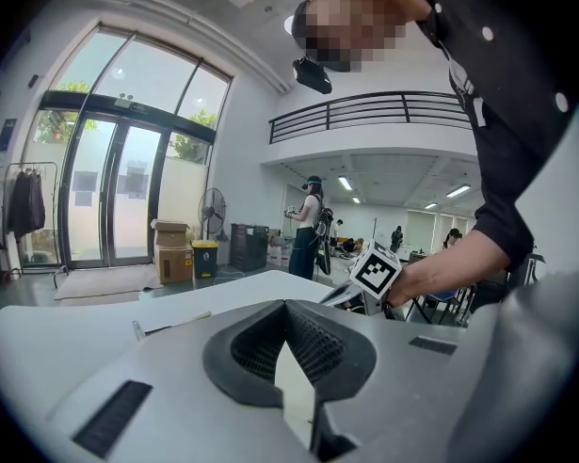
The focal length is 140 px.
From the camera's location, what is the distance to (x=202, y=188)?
2.486 meters

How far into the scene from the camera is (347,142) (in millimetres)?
2272

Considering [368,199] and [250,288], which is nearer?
[250,288]

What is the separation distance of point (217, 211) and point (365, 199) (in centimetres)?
498.7

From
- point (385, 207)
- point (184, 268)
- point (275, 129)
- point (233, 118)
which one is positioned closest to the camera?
point (184, 268)

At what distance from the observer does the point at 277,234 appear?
3765 mm

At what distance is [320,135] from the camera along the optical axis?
2.526m

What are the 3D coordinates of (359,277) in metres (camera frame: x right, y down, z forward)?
(0.115, 0.075, 0.217)

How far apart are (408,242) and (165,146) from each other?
289.56 inches

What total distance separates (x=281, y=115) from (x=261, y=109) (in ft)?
1.828

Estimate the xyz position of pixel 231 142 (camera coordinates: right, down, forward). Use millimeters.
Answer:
(-1183, -1828, 2503)

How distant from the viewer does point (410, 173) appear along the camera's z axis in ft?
9.054

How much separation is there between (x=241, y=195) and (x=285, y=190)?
151.8 centimetres

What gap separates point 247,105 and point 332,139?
2086 millimetres

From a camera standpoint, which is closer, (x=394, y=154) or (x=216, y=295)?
(x=216, y=295)

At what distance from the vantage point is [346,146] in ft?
7.512

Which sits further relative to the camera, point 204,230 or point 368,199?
point 368,199

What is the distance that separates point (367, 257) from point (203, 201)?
2813mm

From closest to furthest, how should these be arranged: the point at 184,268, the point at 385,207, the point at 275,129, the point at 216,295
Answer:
the point at 216,295
the point at 184,268
the point at 275,129
the point at 385,207

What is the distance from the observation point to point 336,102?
7.694ft

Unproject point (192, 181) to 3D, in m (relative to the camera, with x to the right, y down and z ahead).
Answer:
(-1.831, -0.960, 2.293)

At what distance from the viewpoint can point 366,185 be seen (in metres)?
4.328

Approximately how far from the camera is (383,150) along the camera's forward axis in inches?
80.54
